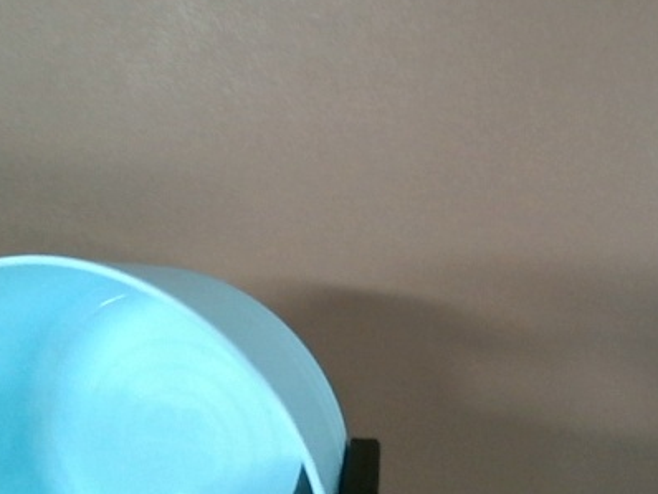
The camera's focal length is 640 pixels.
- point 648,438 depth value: 8.7 in
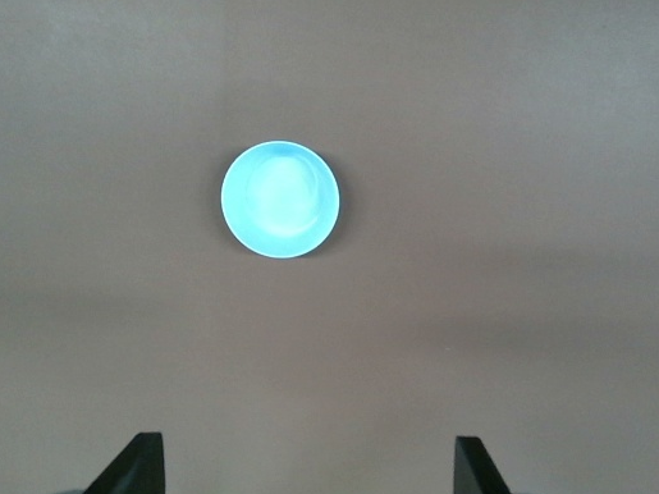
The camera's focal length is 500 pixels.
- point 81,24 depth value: 20.1 in
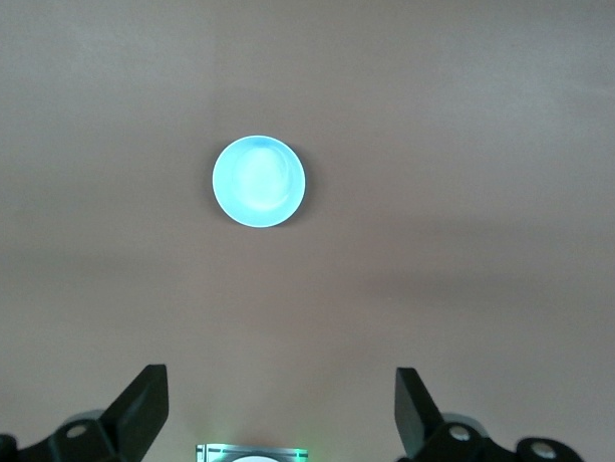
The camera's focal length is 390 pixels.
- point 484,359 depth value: 24.7 in
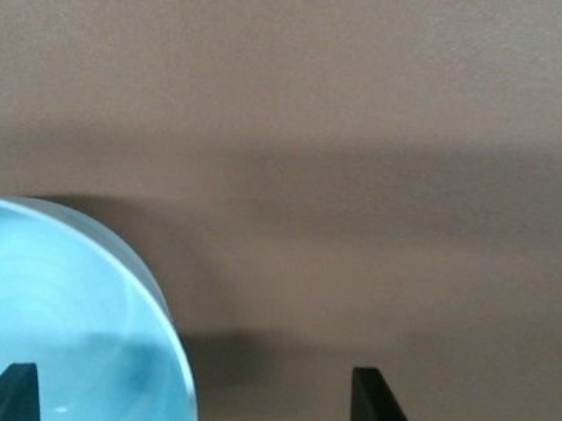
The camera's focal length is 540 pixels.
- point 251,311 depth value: 7.0 in
